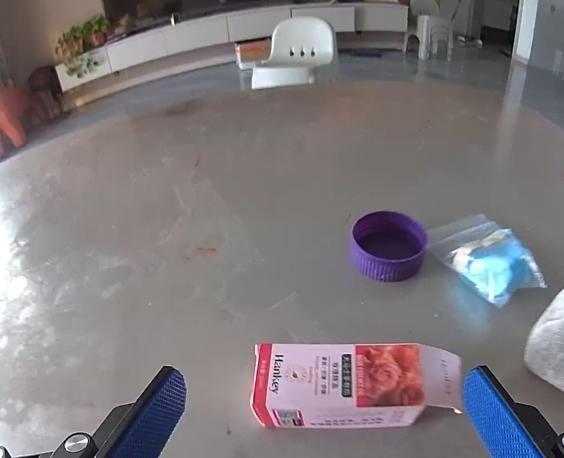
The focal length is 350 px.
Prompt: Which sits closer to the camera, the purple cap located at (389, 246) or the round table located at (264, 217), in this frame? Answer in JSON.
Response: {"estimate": "purple cap"}

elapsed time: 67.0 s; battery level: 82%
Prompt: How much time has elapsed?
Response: 67.0 seconds

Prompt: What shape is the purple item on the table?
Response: It is round, like a short open cylinder with a ridged side.

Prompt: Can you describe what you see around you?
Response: I'm looking over a greyish tabletop holding a small printed carton, a bottle-cap-like item, a little plastic bag with something blue in it, and part of a whitish object at the right edge. Beyond the table there is a white chair, a long low white cabinet and some green plants.

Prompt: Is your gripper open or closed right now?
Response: It's open.

